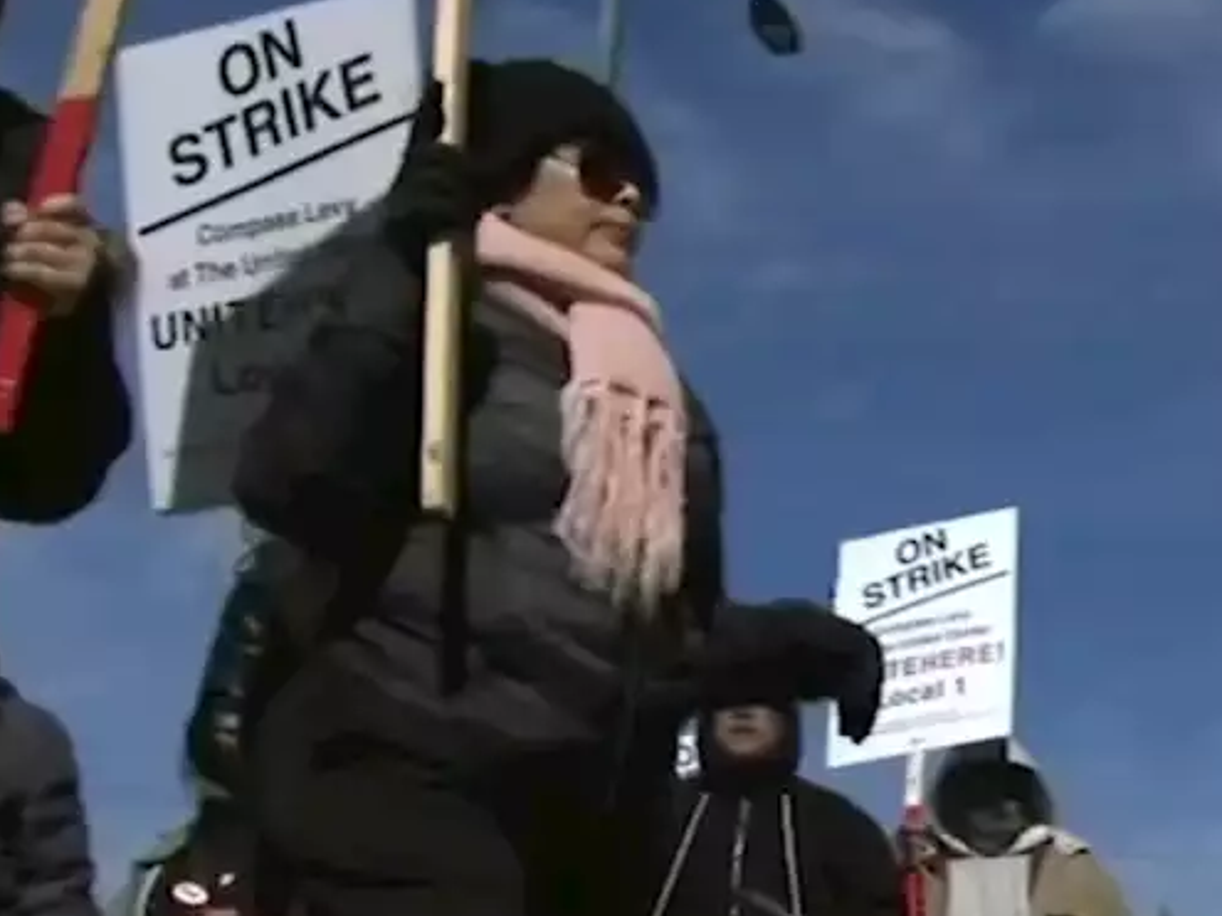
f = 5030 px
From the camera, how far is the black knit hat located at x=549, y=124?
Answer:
Depth: 487 centimetres.
